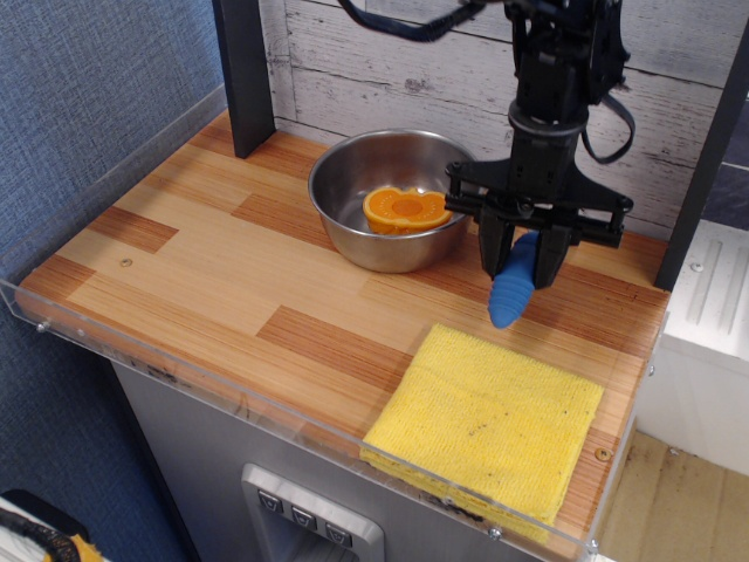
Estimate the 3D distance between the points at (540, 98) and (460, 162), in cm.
7.3
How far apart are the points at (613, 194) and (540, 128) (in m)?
0.07
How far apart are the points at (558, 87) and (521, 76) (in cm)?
2.1
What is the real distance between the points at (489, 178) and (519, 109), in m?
0.05
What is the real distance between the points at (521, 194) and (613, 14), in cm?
10.5
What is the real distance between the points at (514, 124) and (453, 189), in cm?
6.6
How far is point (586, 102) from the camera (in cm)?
34.6
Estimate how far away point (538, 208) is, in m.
0.41
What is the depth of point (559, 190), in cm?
38.0
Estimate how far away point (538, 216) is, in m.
0.40
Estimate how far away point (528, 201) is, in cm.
38.7
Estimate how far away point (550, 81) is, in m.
0.34
